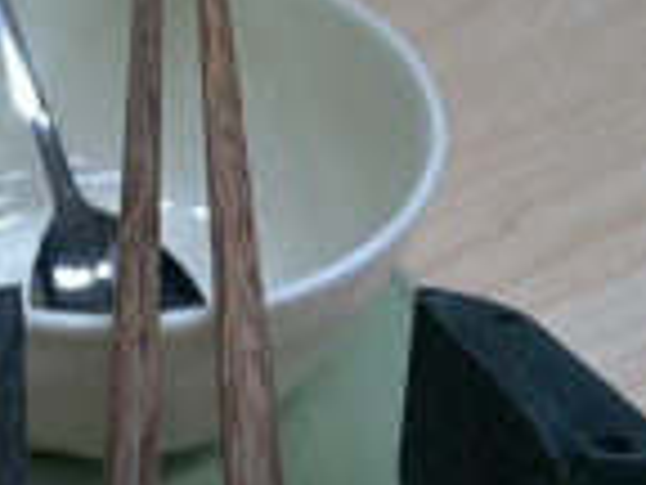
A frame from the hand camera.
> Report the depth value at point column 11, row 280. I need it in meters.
Roughly 0.216m.
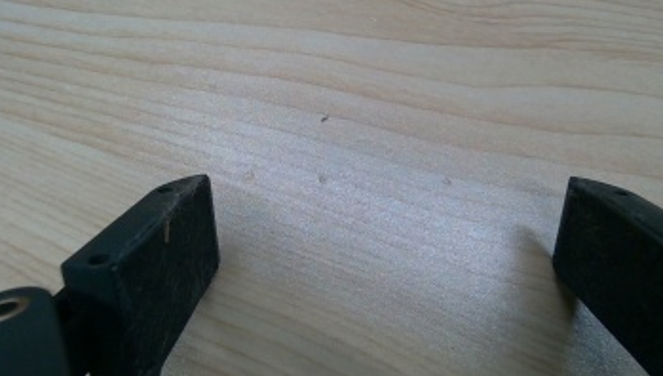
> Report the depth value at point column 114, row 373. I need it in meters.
Roughly 0.061m.
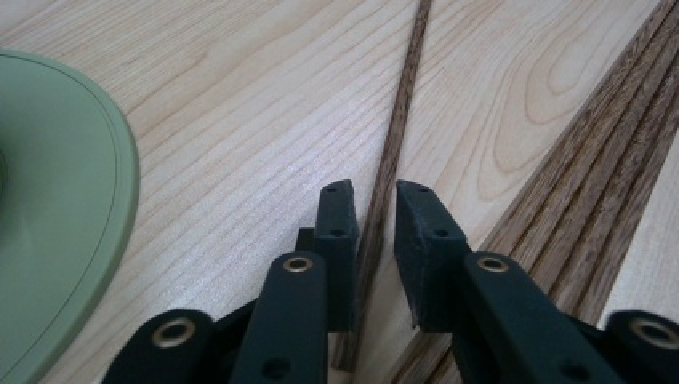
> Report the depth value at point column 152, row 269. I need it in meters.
Roughly 0.106m.
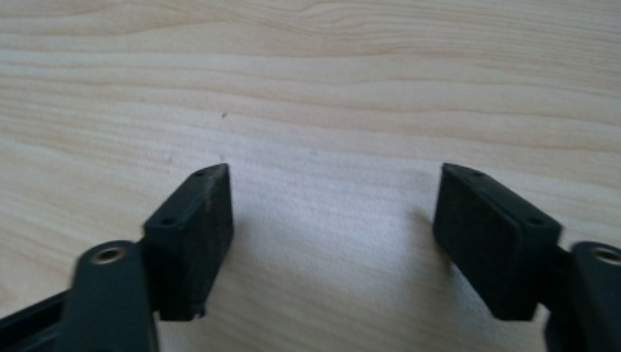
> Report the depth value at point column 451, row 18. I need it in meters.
Roughly 0.157m.
